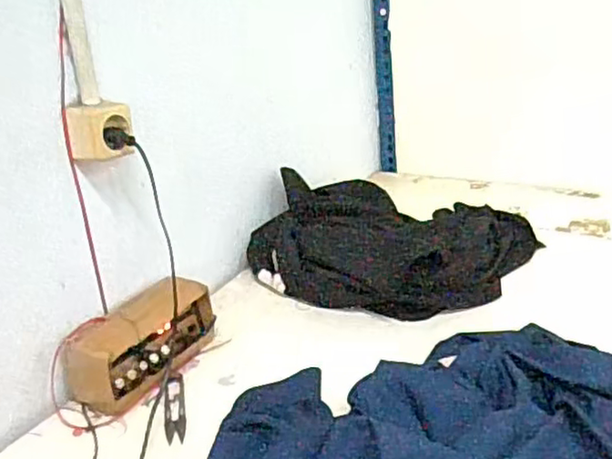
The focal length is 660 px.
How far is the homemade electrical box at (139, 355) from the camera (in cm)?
79.6
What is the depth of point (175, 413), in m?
0.736
